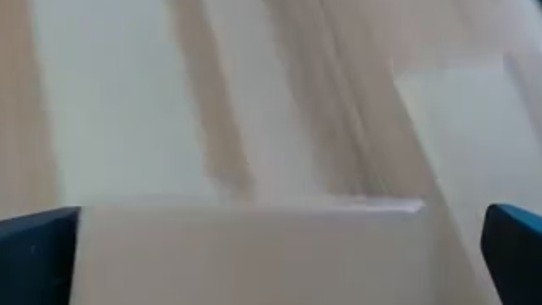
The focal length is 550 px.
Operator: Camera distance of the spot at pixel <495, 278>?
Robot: 11 centimeters
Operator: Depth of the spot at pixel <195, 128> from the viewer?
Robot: 13 centimeters
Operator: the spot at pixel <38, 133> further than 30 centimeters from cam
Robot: No
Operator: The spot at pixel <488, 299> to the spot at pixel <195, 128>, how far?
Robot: 8 centimeters
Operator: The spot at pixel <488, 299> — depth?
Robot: 13 centimeters
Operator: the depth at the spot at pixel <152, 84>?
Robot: 14 centimeters
